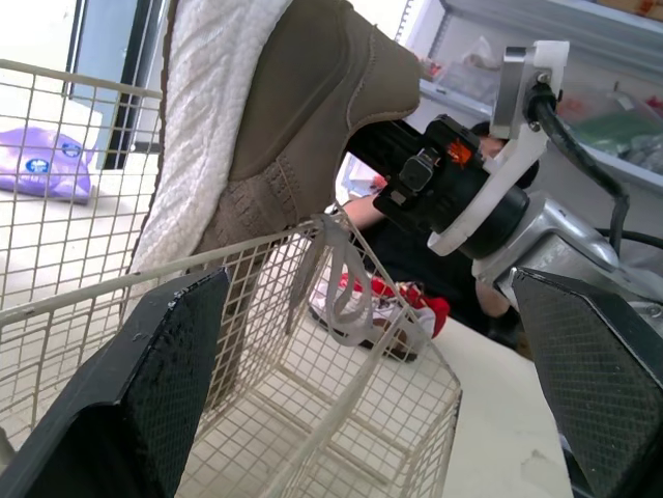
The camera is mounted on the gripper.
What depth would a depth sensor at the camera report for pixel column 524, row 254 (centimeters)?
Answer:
Pixel column 524, row 254 sits about 21.1 cm away.
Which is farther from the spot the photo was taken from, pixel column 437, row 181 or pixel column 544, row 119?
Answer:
Farther: pixel column 437, row 181
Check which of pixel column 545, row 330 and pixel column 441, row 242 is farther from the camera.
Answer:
I think pixel column 441, row 242.
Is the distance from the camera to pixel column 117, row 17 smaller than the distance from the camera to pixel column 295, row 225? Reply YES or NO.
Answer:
NO.
